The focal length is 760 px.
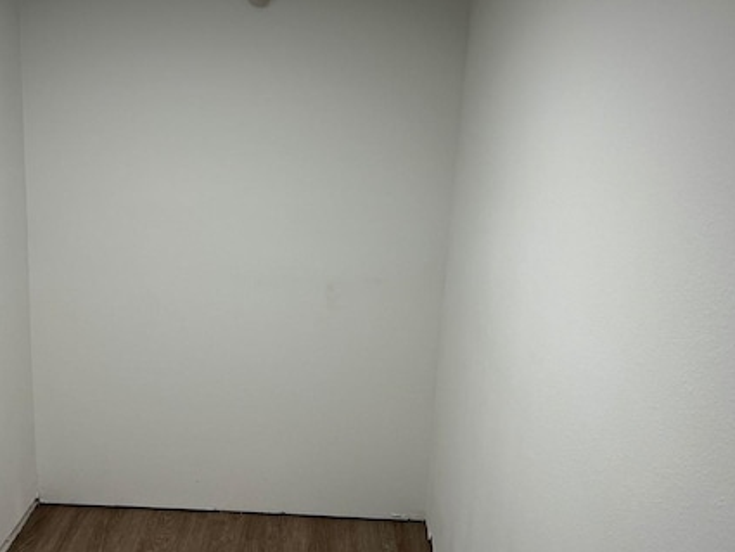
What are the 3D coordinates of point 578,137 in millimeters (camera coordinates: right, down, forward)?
(481, -316, 1763)

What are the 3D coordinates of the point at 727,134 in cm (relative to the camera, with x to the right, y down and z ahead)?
(52, -21, 114)

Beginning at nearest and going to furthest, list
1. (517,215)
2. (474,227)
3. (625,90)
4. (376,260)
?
(625,90) → (517,215) → (474,227) → (376,260)

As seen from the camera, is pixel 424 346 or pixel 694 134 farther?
pixel 424 346

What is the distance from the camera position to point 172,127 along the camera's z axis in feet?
10.1

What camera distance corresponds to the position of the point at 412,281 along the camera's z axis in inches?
130

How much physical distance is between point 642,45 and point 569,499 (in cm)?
96

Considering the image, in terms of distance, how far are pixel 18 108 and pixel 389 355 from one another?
1868 millimetres

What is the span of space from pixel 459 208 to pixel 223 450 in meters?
1.55

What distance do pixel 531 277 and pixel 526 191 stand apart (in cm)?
26

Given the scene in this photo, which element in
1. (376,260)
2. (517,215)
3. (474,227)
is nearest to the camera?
(517,215)

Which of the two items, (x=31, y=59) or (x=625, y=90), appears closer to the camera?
(x=625, y=90)

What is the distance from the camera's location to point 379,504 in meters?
3.59

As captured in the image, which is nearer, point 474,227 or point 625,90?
point 625,90

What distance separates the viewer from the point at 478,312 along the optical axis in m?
2.67

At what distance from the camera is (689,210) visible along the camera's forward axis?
4.05ft

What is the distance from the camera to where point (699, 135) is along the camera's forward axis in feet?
3.99

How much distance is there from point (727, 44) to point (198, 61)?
7.51ft

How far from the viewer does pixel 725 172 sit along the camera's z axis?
1.13 meters

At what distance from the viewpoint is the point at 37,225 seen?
124 inches

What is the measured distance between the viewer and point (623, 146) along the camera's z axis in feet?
4.97

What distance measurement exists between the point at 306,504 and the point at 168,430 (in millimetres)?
740

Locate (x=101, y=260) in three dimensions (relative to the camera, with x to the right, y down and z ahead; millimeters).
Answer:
(-1146, -67, 3204)
